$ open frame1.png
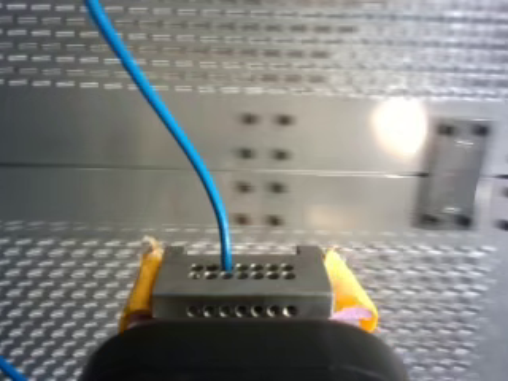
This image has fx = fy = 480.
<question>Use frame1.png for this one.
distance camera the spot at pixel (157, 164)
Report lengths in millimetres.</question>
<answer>Approx. 419 millimeters.</answer>
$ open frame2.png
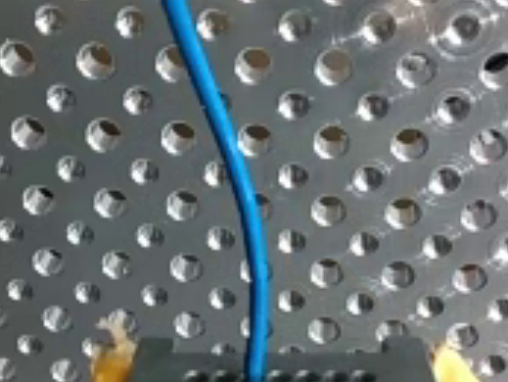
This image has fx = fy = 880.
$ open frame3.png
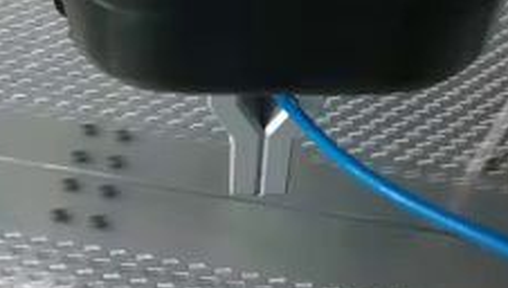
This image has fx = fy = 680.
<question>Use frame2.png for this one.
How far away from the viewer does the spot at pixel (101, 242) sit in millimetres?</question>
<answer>Approx. 252 millimeters.</answer>
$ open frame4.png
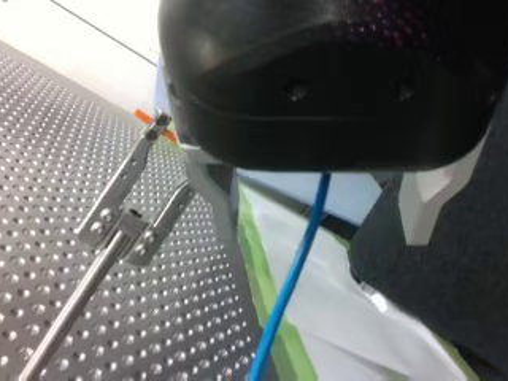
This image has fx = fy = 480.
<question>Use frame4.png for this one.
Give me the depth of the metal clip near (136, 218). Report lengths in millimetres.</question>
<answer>Approx. 204 millimeters.</answer>
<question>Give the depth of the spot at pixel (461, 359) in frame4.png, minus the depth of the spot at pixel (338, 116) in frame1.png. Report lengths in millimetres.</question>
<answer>341 millimeters.</answer>
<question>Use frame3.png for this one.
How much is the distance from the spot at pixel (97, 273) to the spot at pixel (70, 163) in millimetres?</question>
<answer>Approx. 107 millimeters.</answer>
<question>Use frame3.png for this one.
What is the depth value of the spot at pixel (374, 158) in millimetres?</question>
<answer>Approx. 596 millimeters.</answer>
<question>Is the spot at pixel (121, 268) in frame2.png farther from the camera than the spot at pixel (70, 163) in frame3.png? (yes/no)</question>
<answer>No.</answer>
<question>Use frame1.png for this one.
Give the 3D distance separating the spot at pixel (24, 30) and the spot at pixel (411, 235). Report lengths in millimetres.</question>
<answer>Approx. 379 millimeters.</answer>
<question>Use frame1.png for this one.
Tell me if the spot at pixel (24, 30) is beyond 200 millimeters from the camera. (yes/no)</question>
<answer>Yes.</answer>
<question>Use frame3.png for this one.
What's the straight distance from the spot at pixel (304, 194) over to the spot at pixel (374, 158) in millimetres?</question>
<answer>Approx. 77 millimeters.</answer>
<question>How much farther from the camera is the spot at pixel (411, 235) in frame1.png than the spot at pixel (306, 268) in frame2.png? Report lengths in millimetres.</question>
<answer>194 millimeters.</answer>
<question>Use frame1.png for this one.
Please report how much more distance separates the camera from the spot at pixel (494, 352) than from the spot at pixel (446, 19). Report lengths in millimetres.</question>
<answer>Approx. 67 millimeters.</answer>
